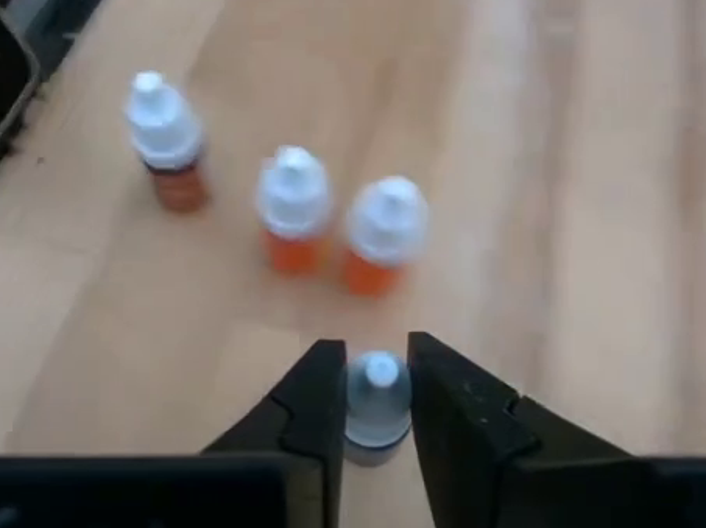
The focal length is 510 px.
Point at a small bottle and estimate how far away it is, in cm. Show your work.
Location: (165, 130)
Edge pixels: (139, 154), (200, 126)
Size in pixels = √((200 - 139)² + (154 - 126)²) = 67 px
Actual size ≈ 1.8 cm
Depth = focal length × actual size / size in pixels = 510 × 1.8 / 67 = 13.7 cm
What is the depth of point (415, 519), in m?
0.127
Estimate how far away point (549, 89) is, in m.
0.189
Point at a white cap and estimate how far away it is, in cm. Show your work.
Location: (295, 190)
Edge pixels: (293, 147), (293, 239)
Size in pixels = 239 - 147 = 92 px
Actual size ≈ 2.3 cm
Depth = focal length × actual size / size in pixels = 510 × 2.3 / 92 = 12.8 cm
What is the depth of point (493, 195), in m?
0.169
